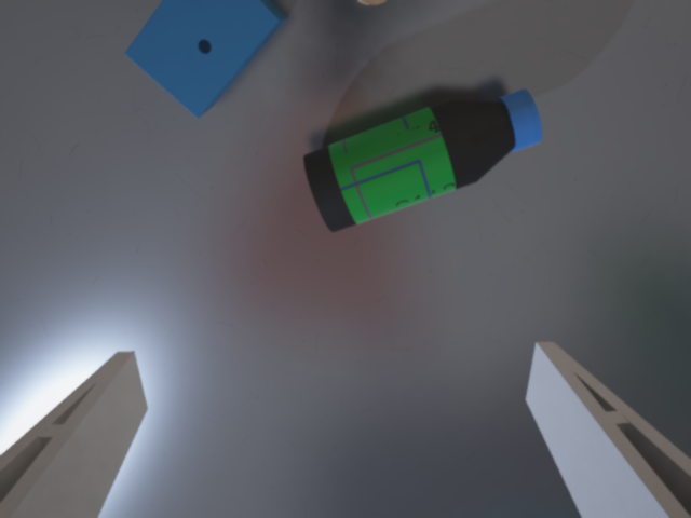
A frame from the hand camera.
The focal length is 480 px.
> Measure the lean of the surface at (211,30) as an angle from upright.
~90°
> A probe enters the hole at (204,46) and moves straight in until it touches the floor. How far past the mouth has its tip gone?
~4 mm
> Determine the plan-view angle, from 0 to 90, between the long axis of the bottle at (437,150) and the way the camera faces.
~70°
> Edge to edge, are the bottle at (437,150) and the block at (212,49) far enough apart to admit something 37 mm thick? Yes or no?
yes
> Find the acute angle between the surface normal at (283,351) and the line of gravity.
~0°
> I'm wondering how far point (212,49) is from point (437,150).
~120 mm
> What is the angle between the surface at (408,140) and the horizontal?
~43°
